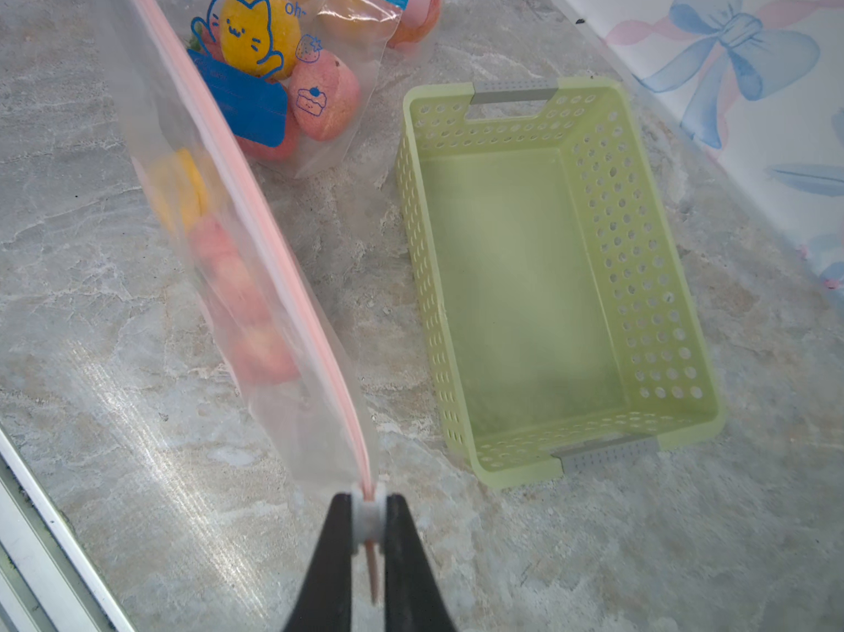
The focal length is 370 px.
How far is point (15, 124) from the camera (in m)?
0.343
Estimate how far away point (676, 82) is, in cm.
44.4
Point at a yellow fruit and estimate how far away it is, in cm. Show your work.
Location: (259, 51)
Endpoints: (214, 18), (296, 46)
Span in the image = √((296 − 214)² + (46 − 18)²) = 87 px
Actual span ≈ 6.7 cm
Distance from the camera = focal length × actual span / span in the image = 370 × 6.7 / 87 = 28.5 cm
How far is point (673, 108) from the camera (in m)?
0.460
